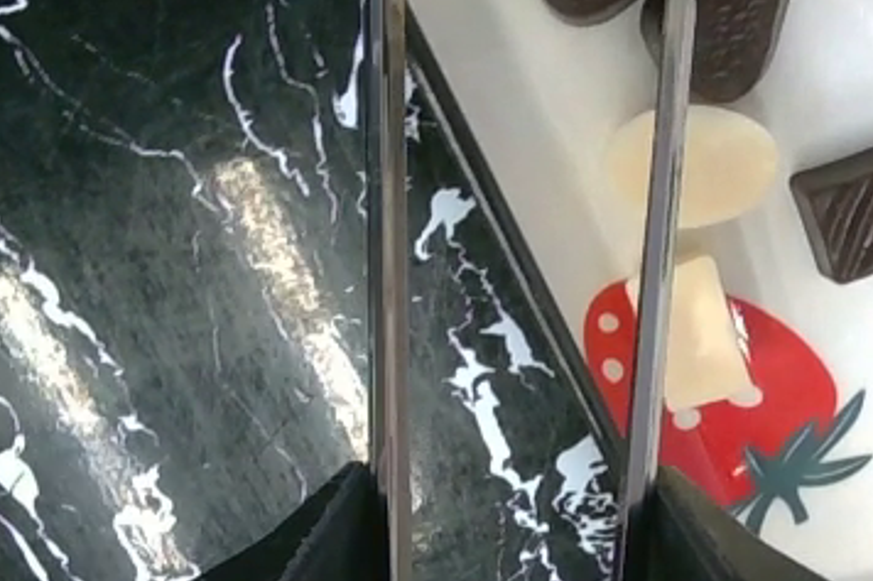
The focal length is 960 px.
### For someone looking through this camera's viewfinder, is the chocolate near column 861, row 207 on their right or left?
right

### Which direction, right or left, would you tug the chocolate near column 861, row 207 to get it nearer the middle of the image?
left

